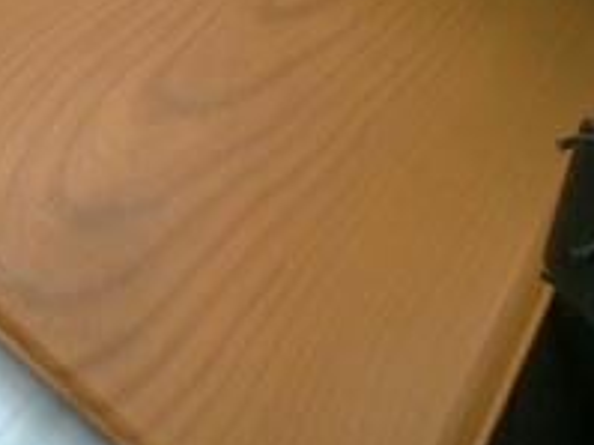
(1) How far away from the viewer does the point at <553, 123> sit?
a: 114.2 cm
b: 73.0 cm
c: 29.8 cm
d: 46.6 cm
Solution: c
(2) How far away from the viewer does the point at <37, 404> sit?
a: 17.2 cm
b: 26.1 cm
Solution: a
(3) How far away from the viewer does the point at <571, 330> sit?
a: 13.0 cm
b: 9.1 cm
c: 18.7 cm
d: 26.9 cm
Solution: d
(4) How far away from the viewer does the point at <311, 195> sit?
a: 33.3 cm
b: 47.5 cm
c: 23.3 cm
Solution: c
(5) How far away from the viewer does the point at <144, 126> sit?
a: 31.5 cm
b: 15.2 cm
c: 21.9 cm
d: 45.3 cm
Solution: c
